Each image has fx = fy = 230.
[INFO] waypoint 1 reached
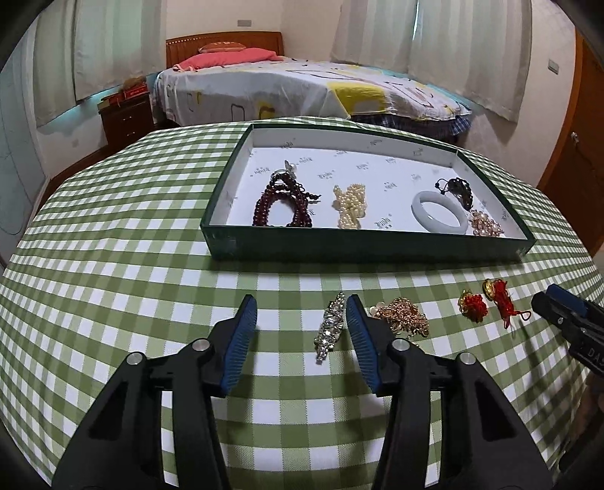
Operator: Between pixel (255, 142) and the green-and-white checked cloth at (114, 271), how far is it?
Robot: 24.3 centimeters.
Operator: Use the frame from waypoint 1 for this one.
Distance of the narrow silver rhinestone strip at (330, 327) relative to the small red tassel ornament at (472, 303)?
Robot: 11.1 centimeters.
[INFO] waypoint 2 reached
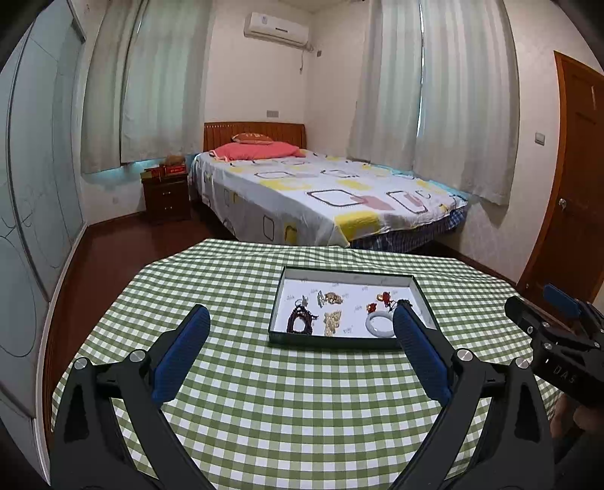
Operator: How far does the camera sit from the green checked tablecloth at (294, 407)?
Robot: 28.0 centimeters.
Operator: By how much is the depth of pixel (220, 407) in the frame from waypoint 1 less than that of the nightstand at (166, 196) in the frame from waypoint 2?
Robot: 178.8 centimeters.
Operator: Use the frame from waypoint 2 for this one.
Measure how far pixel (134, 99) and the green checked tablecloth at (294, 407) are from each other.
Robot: 256.2 centimeters.
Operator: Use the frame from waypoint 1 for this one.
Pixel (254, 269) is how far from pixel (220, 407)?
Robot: 9.7 centimeters.
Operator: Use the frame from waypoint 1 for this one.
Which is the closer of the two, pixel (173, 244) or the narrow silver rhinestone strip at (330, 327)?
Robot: The narrow silver rhinestone strip at (330, 327).
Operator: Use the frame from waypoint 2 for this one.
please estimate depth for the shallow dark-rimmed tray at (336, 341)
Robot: 37.2 centimeters.
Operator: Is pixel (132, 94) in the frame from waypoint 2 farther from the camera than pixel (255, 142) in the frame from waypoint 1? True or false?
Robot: True.
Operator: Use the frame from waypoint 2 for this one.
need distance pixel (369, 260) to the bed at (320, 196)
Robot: 40.7 centimeters.
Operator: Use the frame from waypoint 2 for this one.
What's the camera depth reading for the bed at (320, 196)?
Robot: 99.4 centimeters.
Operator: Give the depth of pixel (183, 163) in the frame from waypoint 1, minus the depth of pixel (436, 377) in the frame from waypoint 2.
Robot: 20.9 centimeters.
